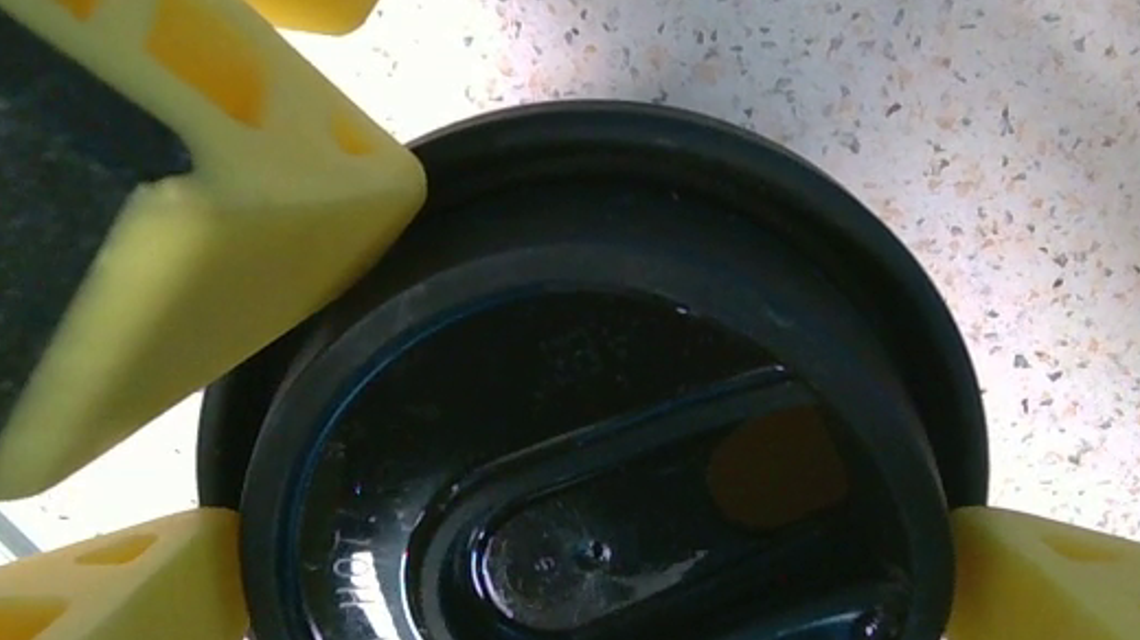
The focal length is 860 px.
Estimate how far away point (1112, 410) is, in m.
0.212
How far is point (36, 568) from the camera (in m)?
0.076
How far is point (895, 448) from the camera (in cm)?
7.8
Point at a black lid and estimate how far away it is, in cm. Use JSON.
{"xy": [599, 474], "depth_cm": 8.3}
